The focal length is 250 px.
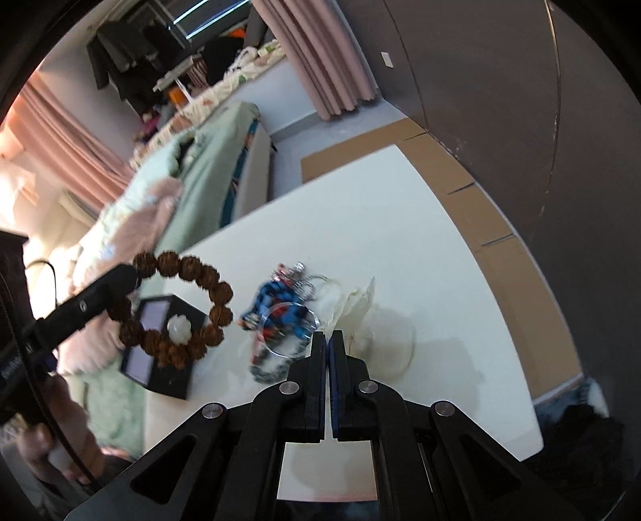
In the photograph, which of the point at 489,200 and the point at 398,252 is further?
the point at 489,200

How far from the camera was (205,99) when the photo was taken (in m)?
1.212

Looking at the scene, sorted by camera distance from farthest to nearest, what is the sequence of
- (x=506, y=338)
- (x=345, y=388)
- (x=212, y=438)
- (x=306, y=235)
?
(x=306, y=235) → (x=506, y=338) → (x=345, y=388) → (x=212, y=438)

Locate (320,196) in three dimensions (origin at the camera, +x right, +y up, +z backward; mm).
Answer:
(-5, 102, -306)

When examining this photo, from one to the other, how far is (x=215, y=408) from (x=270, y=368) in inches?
6.03

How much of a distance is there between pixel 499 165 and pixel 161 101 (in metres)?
2.759

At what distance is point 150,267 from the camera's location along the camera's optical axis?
5.10 inches

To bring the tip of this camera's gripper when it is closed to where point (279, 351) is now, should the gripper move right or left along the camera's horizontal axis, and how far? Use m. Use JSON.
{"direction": "left", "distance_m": 0.042}

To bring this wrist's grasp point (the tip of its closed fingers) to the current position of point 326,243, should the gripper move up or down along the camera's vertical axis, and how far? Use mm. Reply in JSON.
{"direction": "up", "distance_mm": 70}

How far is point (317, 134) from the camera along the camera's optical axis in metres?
1.425

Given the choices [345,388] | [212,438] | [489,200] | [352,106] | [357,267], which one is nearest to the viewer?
[212,438]

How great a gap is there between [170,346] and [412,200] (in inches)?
9.69

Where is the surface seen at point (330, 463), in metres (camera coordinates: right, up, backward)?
(0.005, -0.138, -0.144)

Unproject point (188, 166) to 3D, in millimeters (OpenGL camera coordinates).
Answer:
(-513, 416, -772)

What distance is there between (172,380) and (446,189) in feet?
3.014

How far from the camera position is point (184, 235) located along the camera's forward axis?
499 millimetres

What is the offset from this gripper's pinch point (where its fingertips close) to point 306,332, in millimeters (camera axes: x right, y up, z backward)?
(-17, -13, -86)

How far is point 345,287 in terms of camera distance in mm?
222

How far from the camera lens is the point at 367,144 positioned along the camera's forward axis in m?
1.116

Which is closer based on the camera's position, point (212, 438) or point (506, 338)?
point (212, 438)

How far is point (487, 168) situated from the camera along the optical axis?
23.70 inches

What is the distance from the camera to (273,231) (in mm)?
312

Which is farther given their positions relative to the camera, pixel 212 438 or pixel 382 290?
pixel 382 290

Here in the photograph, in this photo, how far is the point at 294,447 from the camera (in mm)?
162

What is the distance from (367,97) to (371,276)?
62.51 inches

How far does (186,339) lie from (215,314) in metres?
0.027

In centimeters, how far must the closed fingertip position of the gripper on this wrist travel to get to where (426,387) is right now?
8.2
